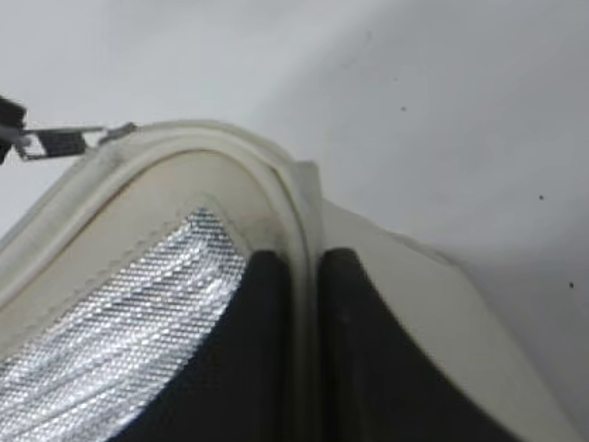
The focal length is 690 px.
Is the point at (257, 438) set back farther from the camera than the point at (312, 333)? no
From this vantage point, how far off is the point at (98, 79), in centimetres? 31.5 centimetres
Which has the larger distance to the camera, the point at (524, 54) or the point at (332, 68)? the point at (332, 68)
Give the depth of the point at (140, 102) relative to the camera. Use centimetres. 29.9 centimetres
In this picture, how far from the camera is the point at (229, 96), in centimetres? 27.5 centimetres
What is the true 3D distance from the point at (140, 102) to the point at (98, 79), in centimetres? 3.1 centimetres
